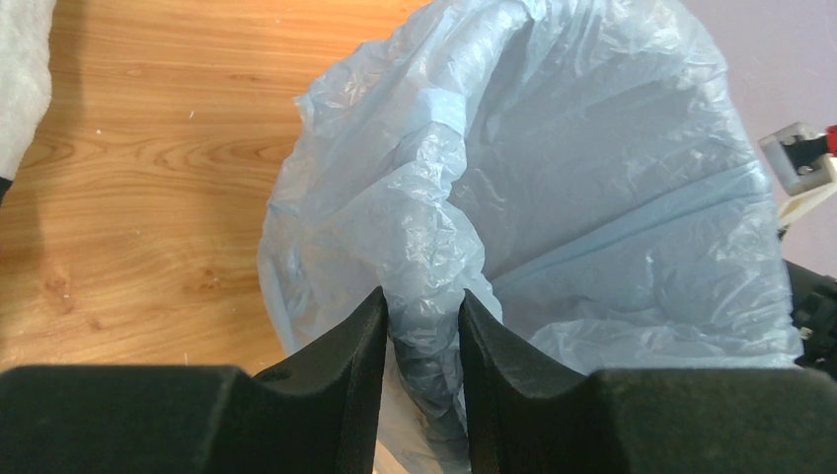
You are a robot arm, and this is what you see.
- the trash bag seen at x=521, y=165 lateral side relative to the gripper: right
- gripper approach distance the trash bag seen at x=521, y=165 (metres): 0.145
